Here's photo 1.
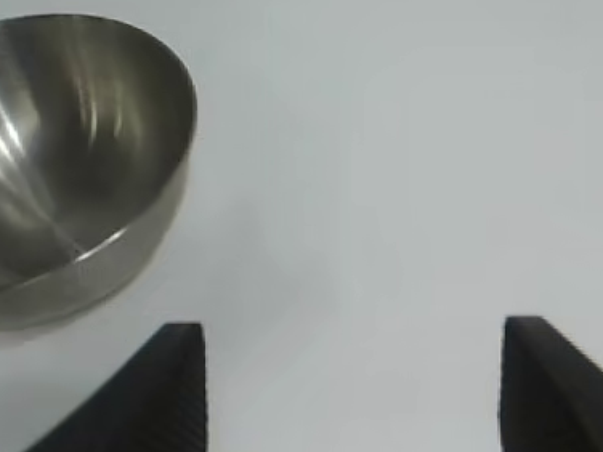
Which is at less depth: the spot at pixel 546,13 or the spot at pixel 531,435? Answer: The spot at pixel 531,435
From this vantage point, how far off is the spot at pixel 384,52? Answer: Approx. 614mm
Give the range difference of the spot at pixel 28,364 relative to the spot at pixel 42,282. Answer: Approx. 60mm
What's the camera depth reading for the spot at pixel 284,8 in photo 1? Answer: Approx. 657mm
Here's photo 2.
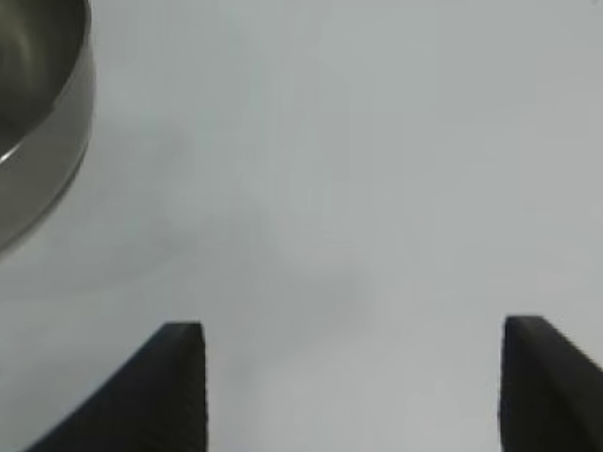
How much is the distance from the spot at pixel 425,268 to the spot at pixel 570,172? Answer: Approx. 94mm
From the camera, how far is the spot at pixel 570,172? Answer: Approx. 408mm
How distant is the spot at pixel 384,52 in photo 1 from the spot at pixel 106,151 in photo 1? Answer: Approx. 220mm
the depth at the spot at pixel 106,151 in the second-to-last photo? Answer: Approx. 537mm
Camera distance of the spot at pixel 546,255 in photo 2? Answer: Approx. 382mm
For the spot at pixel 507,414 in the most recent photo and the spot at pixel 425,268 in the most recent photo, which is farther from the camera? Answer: The spot at pixel 425,268 in the most recent photo
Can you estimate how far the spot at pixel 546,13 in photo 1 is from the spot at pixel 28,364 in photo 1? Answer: Approx. 454mm
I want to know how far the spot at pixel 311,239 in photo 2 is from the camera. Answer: Approx. 400mm
